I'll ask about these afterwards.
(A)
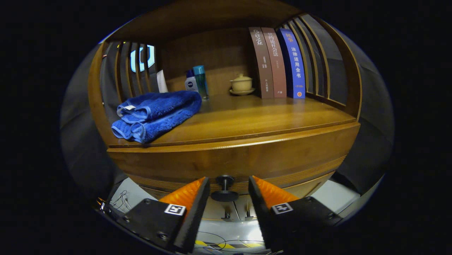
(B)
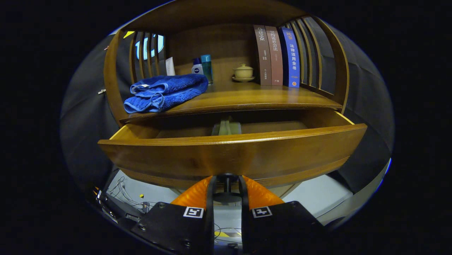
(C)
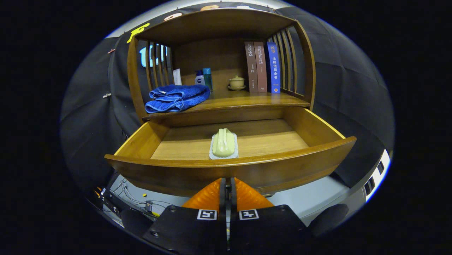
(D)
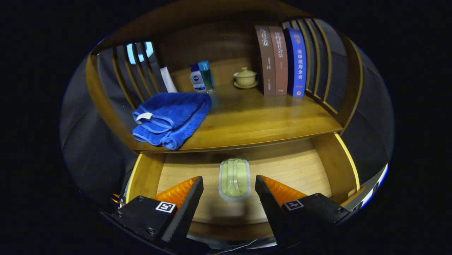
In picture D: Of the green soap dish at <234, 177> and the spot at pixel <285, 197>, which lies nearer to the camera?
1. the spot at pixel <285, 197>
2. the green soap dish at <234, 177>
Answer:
1
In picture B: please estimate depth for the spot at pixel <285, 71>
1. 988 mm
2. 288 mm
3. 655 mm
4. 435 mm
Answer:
2
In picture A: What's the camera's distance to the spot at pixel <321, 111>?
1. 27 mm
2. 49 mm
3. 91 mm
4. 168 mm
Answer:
4
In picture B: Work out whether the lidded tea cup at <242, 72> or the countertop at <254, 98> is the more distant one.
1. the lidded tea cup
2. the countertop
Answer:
1
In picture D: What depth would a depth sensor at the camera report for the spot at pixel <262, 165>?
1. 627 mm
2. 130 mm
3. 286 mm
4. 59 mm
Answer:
3
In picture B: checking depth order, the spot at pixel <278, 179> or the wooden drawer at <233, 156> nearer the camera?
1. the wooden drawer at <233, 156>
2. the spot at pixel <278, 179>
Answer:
1
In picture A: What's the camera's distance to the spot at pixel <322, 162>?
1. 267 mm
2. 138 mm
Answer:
2
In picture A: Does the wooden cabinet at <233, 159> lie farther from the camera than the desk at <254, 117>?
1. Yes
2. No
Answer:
2
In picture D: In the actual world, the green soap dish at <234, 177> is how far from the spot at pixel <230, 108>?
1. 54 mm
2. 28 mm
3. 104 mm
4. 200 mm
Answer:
4
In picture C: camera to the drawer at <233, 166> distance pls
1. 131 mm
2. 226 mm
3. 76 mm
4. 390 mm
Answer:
1
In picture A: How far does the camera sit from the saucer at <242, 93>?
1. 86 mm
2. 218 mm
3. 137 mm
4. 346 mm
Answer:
4
